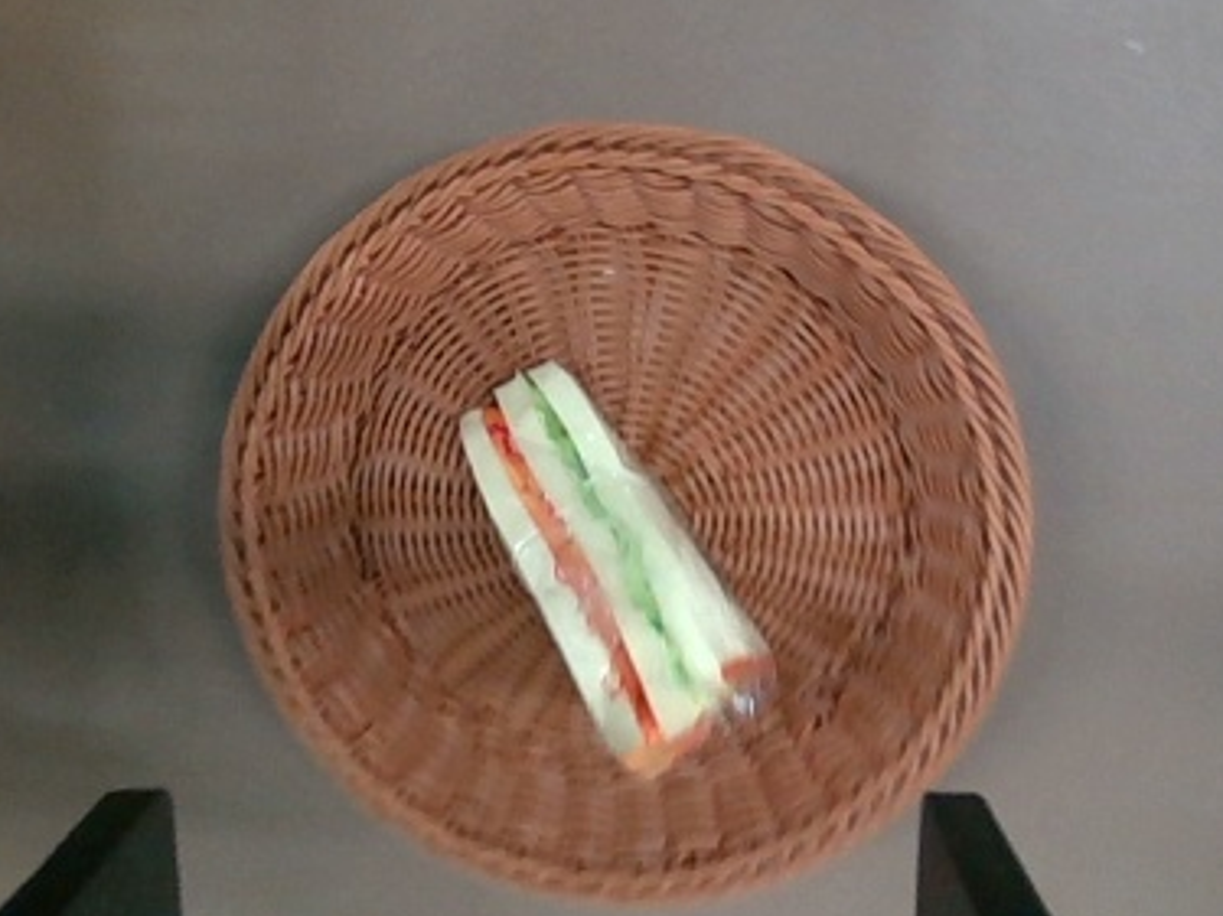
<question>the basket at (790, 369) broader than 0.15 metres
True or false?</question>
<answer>True.</answer>
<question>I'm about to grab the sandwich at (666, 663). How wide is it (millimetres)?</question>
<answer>Approx. 55 millimetres.</answer>
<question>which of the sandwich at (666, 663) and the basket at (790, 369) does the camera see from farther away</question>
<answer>The basket.</answer>
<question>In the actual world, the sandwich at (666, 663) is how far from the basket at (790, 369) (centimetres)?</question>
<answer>Approx. 13.2 centimetres.</answer>
